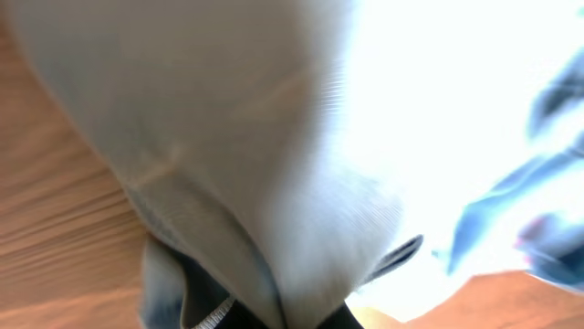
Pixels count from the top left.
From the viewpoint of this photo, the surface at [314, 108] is 136mm away.
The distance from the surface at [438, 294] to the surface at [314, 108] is 188mm.
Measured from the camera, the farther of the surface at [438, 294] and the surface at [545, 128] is the surface at [438, 294].
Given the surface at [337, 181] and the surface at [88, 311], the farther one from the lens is the surface at [88, 311].
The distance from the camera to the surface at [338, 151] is 149mm.
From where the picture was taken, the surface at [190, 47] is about 116mm away.
